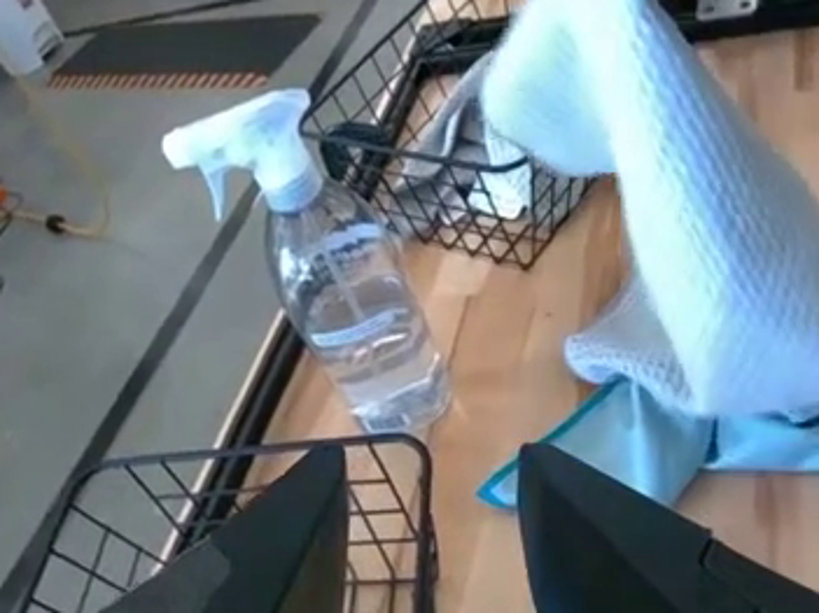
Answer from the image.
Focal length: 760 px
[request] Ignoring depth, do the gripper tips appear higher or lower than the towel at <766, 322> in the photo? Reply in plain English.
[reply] In the photo, the gripper tips appear lower than the towel at <766, 322>.
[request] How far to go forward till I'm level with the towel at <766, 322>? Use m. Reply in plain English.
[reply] The towel at <766, 322> lies ahead of the gripper tips, along the gripper axis, by 0.219m.
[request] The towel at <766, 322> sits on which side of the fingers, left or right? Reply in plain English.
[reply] For alignment with the towel at <766, 322>, the direction of travel is right.
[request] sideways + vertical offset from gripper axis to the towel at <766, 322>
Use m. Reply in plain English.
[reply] The sideways and vertical offset from the gripper's axis to the towel at <766, 322> is 0.166m to the right and 0.050m down.
